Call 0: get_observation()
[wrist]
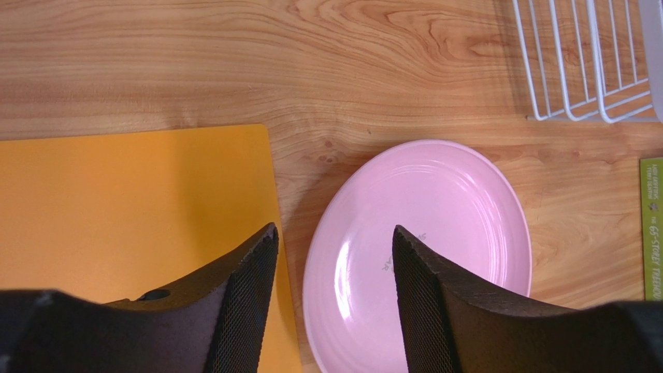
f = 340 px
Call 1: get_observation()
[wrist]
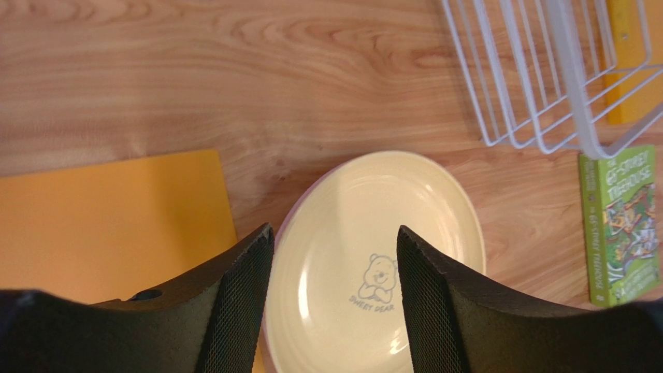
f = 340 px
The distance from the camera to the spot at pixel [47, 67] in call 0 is 0.173 m.
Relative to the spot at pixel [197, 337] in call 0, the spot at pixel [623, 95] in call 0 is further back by 0.312 m.
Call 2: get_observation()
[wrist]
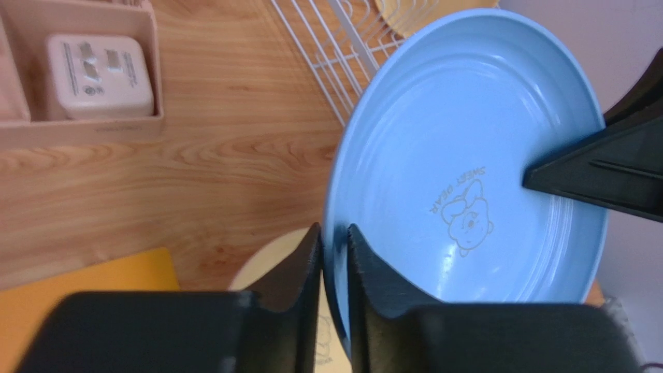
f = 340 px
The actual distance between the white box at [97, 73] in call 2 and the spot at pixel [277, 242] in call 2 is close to 0.181 m.
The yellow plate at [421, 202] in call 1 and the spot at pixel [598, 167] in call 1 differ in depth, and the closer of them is the yellow plate at [421, 202] in call 1.
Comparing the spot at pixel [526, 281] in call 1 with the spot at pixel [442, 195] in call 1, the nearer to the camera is the spot at pixel [442, 195] in call 1.
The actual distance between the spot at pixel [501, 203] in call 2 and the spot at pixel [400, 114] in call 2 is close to 0.094 m.
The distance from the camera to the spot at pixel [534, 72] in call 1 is 0.382 m.
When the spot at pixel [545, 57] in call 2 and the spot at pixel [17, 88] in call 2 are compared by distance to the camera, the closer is the spot at pixel [545, 57] in call 2.
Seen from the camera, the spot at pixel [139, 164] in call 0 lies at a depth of 0.188 m.
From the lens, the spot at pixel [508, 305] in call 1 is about 0.065 m away.
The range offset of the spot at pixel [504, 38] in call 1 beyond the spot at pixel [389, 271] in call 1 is 0.083 m.
